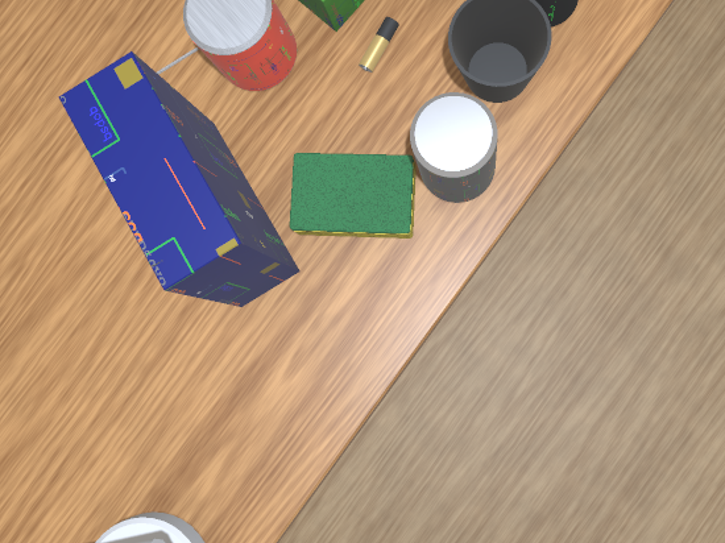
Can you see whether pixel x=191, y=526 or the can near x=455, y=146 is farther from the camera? pixel x=191, y=526
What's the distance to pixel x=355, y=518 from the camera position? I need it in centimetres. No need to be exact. 170 cm
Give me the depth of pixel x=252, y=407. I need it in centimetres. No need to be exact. 81 cm
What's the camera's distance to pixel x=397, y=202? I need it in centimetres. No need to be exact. 77 cm
